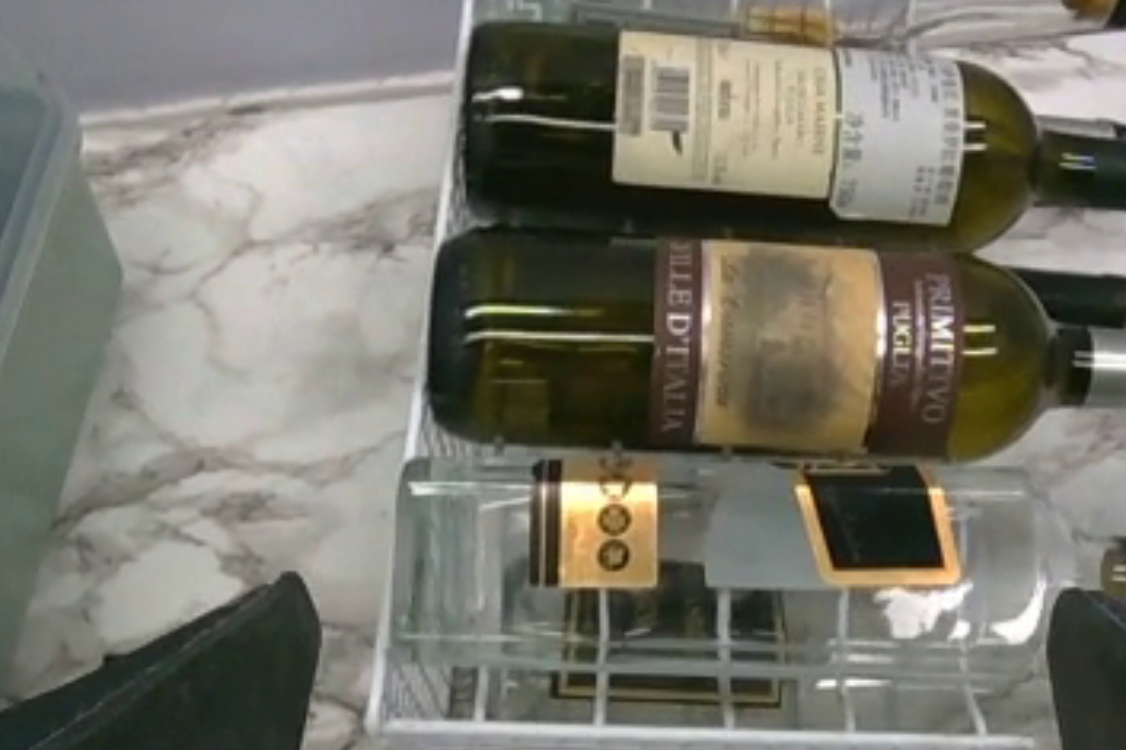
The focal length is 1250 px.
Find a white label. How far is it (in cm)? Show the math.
Location: (901, 100)
Endpoints: (896, 220), (900, 55)
Span in pixels = √((900 − 896)² + (220 − 55)²) = 165 px
Actual span ≈ 6.0 cm
Depth = focal length × actual span ÷ span in pixels = 1250 × 6.0 ÷ 165 = 45.5 cm
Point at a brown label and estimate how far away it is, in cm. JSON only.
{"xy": [923, 285], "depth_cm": 41.1}
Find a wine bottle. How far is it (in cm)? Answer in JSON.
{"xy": [569, 346], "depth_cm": 39.8}
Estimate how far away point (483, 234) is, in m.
0.41
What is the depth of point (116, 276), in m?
0.57
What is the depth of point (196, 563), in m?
0.53
